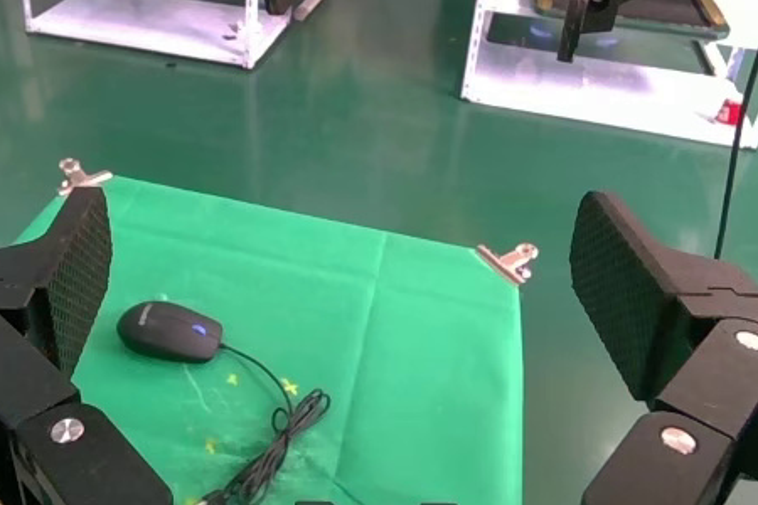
Is the mouse over 0.9 inches wide? Format: JSON

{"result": true}

which direction does the mouse have to move sideways to be centered in the pic? Format: JSON

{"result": "right"}

